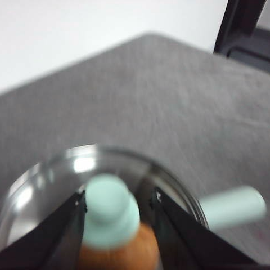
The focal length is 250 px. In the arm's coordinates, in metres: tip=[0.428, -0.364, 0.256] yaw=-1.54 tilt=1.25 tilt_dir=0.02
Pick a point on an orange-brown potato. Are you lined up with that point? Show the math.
Orange-brown potato: pixel (118, 252)
Going straight down, the gripper lands at: (118, 267)
Offset right in the picture ≈ 0.000 m
Offset up in the picture ≈ 0.009 m
Picture right, in the arm's axes = (cos(yaw), sin(yaw)) = (cos(-1.54), sin(-1.54)) = (0.031, -1.000)
Picture up, in the arm's axes = (-sin(yaw), cos(yaw)) = (1.000, 0.031)
Move = offset right × picture right + offset up × picture up = 0.000 × (0.031, -1.000) + 0.009 × (1.000, 0.031) = (0.009, 0.000) m
Goal = tip + move = (0.428, -0.364) + (0.009, 0.000) = (0.437, -0.364) m
Length of the move = √(0.009² + 0.000²) = 0.009 m
Lined up (within 0.02 m)? 0.009 < 0.02, so yes
